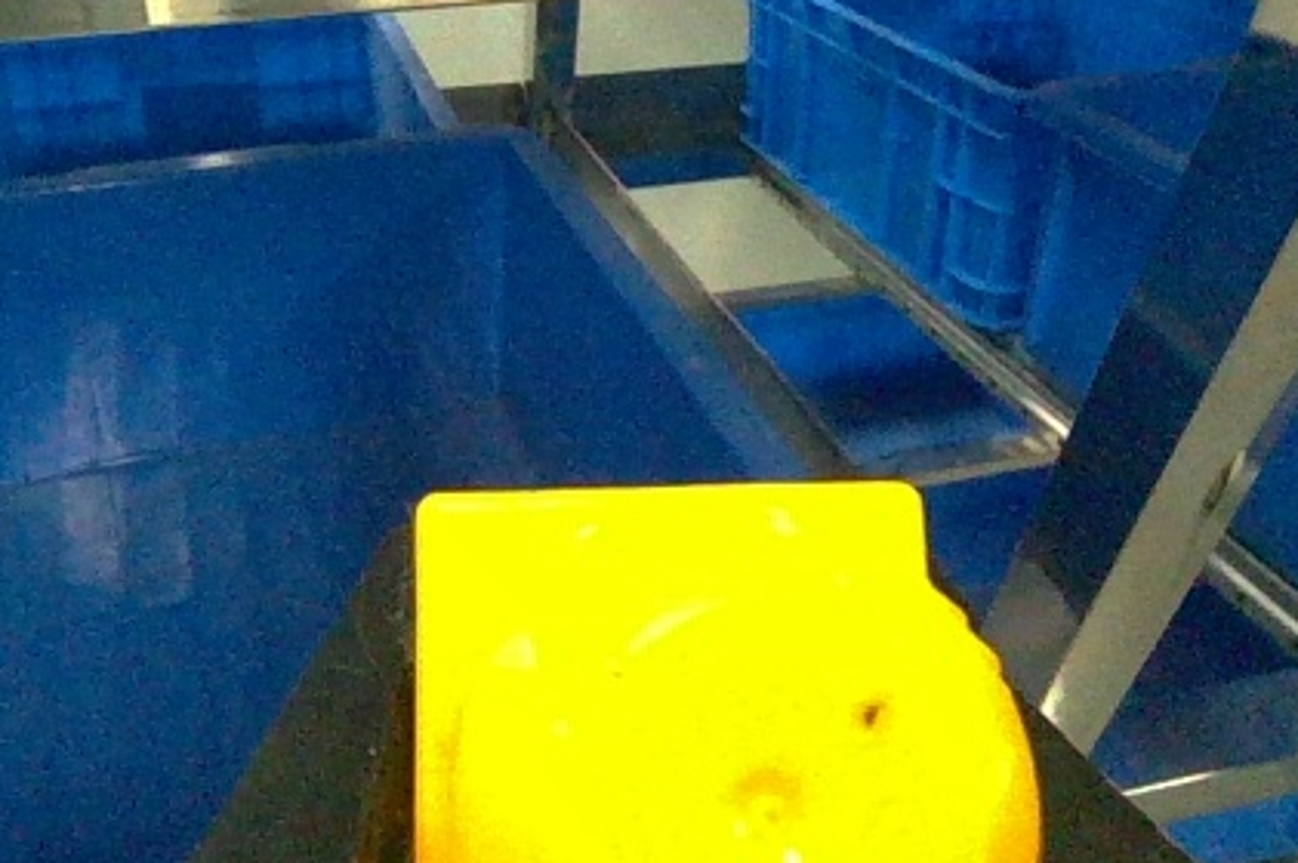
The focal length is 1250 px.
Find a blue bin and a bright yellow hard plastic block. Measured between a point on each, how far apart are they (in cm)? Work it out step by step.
Blue bin: at (32, 109), depth ≈ 102.7 cm
Bright yellow hard plastic block: at (732, 778), depth ≈ 6.1 cm
Difference in the image plane ≈ 44.0 cm
Depth difference = 102.7 − 6.1 = 96.6 cm
Distance = √(difference in the image plane² + depth difference²) = √(44.0² + 96.6²) = 106.1 cm
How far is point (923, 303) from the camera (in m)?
0.904
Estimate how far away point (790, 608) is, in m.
0.066
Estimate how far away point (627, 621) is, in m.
0.067
